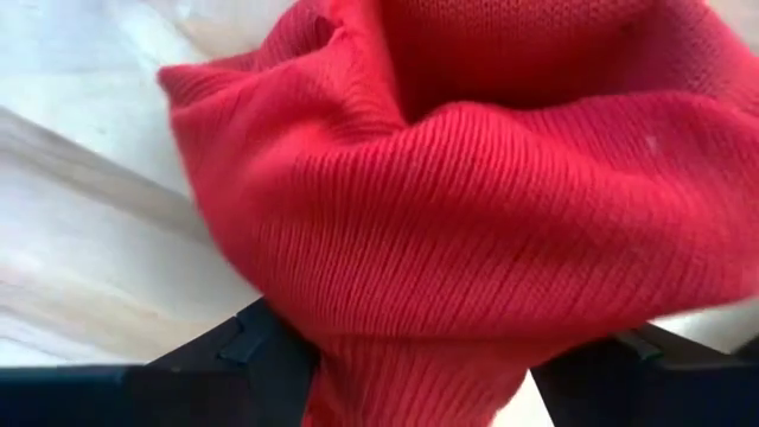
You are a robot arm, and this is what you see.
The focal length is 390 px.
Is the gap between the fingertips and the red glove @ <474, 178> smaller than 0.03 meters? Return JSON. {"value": false}
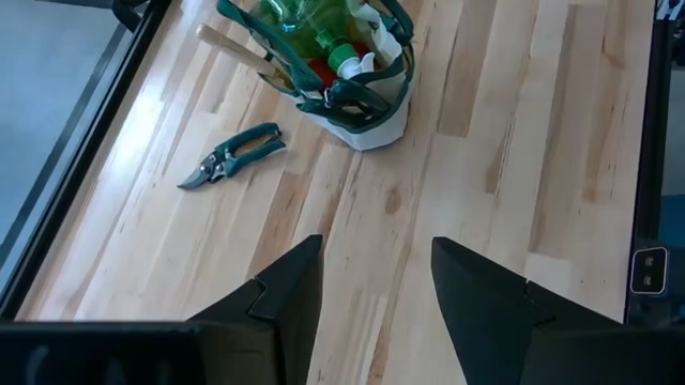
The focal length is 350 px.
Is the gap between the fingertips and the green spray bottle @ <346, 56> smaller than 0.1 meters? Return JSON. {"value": false}
